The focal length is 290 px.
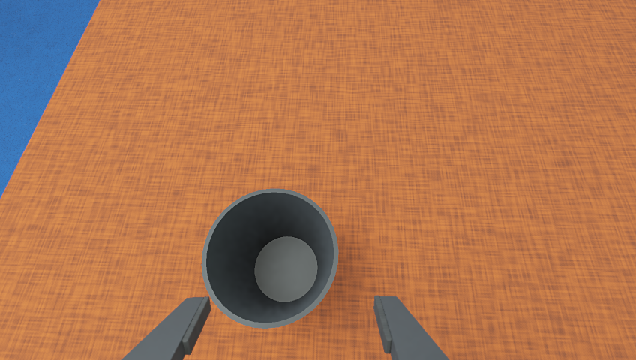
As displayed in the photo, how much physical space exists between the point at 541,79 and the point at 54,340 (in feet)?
1.83

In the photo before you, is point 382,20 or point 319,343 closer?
point 319,343

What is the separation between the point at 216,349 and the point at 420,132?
0.29 m

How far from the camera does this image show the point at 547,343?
23.7 cm

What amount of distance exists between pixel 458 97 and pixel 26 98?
6.223 feet

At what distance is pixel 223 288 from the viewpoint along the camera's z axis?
0.20 meters

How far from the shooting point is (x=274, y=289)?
10.13 inches

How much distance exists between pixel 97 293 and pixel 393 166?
11.97 inches

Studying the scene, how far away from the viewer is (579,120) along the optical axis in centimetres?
32.1

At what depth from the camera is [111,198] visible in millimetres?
302

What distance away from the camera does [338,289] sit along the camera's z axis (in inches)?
10.20

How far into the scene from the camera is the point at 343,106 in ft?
1.11

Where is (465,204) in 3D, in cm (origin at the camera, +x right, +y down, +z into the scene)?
(14.4, 2.4, 28.7)

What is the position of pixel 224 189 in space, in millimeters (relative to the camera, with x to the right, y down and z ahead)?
(-96, 10, 302)

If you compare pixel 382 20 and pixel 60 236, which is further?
pixel 382 20

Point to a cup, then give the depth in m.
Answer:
(270, 258), 0.268 m

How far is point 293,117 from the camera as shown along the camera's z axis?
1.100 ft

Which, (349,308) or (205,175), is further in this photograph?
(205,175)
